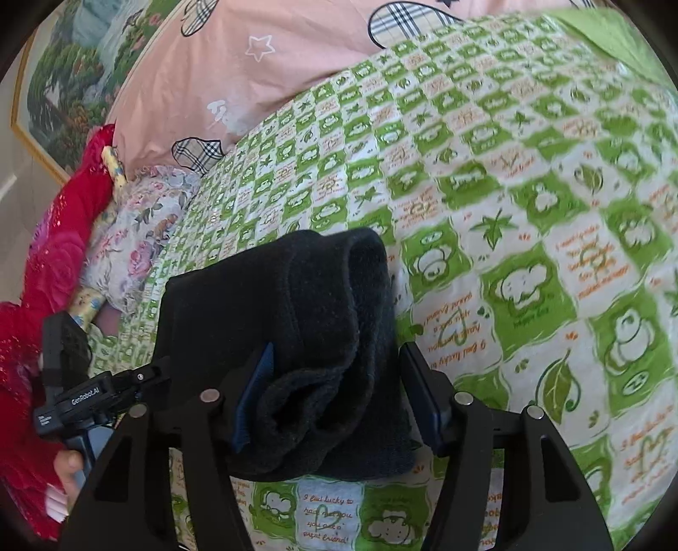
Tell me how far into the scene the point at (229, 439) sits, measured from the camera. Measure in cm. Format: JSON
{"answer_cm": 6.0}
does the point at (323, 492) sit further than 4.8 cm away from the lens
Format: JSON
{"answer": true}
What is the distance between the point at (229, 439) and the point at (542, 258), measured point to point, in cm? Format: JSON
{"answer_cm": 14.2}
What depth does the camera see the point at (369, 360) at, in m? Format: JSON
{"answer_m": 0.105}
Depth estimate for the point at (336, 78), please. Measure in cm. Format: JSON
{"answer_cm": 34.3}
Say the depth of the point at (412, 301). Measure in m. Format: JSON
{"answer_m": 0.138}
